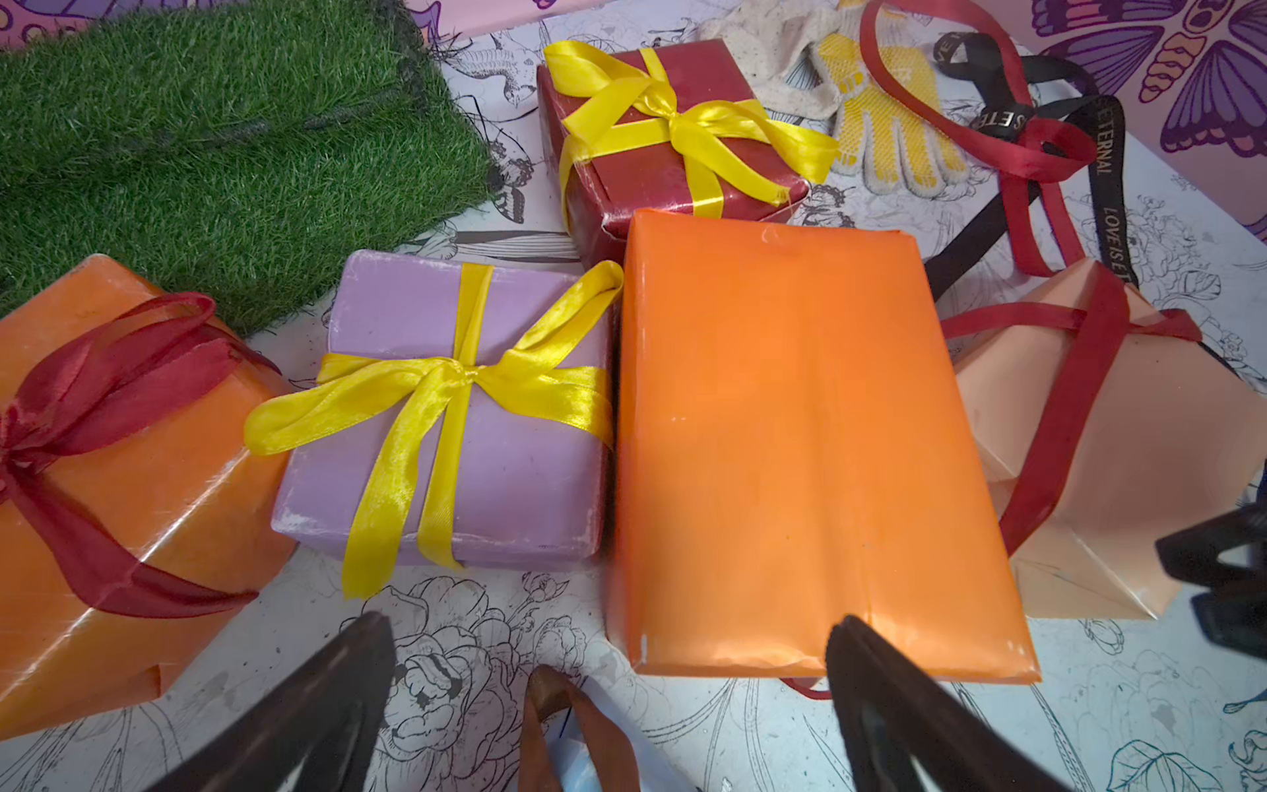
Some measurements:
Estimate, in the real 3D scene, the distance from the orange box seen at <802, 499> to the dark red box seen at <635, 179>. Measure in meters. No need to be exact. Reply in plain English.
The distance of the orange box seen at <802, 499> from the dark red box seen at <635, 179> is about 0.19 m.
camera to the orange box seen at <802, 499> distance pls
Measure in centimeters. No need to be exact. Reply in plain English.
The orange box seen at <802, 499> sits 16 cm from the camera.
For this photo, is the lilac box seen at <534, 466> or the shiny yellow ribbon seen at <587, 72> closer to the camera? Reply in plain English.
Between the shiny yellow ribbon seen at <587, 72> and the lilac box seen at <534, 466>, the nearer to the camera turns out to be the lilac box.
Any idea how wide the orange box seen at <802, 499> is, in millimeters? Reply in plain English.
Edge to edge, the orange box seen at <802, 499> spans 140 mm.
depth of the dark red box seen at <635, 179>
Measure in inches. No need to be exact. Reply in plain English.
The range from the camera to the dark red box seen at <635, 179> is 10 in.
